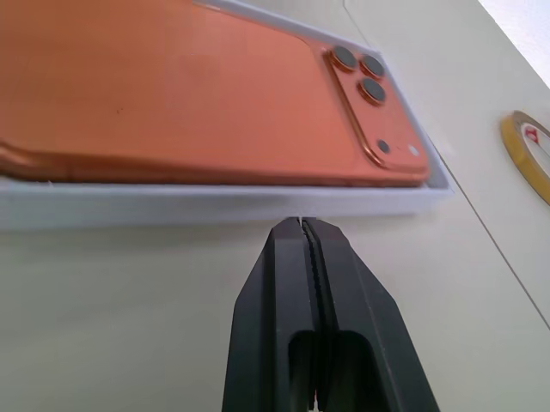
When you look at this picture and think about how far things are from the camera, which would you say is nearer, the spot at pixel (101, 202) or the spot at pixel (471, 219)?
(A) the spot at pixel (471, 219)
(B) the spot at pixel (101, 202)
(B) the spot at pixel (101, 202)
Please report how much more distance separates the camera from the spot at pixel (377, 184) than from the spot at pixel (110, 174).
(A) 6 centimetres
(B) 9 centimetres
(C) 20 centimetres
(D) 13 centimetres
(A) 6 centimetres
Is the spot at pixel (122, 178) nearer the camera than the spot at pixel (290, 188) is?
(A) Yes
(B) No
(A) Yes
